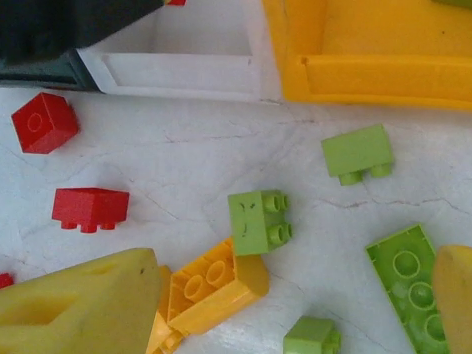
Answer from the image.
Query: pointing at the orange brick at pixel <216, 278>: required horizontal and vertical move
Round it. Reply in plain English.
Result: Shift it 4 cm to the left and 10 cm down.
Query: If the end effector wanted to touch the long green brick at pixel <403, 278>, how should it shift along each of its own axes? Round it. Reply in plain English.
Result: The fingertips will meet the long green brick at pixel <403, 278> after a gripper-frame move of 6 cm to the right, 8 cm down and 7 cm forward.
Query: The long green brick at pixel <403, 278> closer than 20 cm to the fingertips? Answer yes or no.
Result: yes
